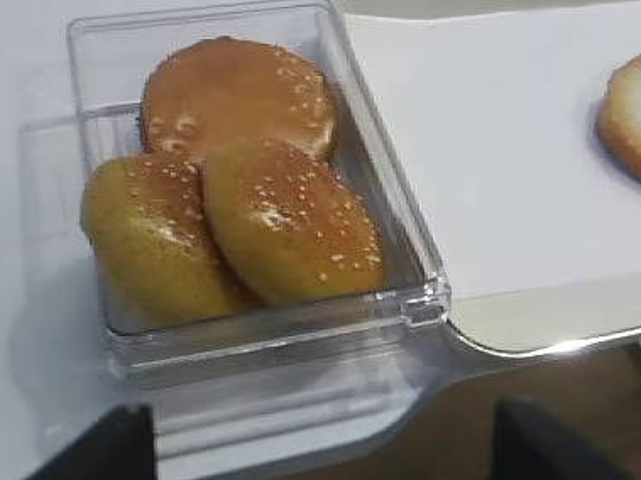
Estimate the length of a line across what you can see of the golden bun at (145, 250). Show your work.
True size ~ 4.2 cm
Edge pixels: (101, 271), (206, 223)
Size in pixels = sqrt((206 - 101)**2 + (271 - 223)**2) = 115 px
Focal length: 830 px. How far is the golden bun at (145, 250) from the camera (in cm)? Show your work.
Distance = focal length * true size / size in pixels = 830 * 4.2 / 115 = 30.3 cm
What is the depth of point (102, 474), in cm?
9.4
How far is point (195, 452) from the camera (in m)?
0.324
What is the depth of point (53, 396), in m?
0.331
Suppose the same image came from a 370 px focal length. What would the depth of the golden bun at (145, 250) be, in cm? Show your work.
Distance = focal length * true size / size in pixels = 370 * 4.2 / 115 = 13.5 cm
